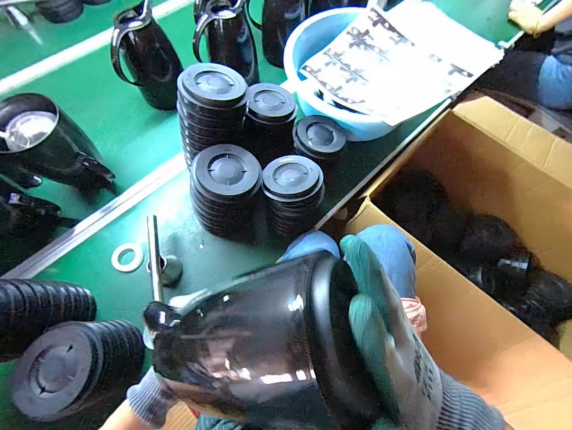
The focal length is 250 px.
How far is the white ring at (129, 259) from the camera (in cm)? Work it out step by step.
Edge pixels: (110, 257), (144, 257)
Actual size ≈ 7.0 cm
Size in the image = 144 - 110 = 34 px
Depth = focal length * actual size / size in the image = 250 * 7.0 / 34 = 51.5 cm
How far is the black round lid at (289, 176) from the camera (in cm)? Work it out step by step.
Edge pixels: (262, 178), (323, 178)
Actual size ≈ 12.0 cm
Size in the image = 323 - 262 = 61 px
Depth = focal length * actual size / size in the image = 250 * 12.0 / 61 = 49.2 cm
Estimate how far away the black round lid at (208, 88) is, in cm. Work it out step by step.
Edge pixels: (177, 80), (247, 90)
Actual size ≈ 12.8 cm
Size in the image = sqrt((247 - 177)^2 + (90 - 80)^2) = 71 px
Depth = focal length * actual size / size in the image = 250 * 12.8 / 71 = 45.1 cm
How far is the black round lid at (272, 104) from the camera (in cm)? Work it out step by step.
Edge pixels: (246, 104), (297, 104)
Actual size ≈ 10.8 cm
Size in the image = 297 - 246 = 51 px
Depth = focal length * actual size / size in the image = 250 * 10.8 / 51 = 52.9 cm
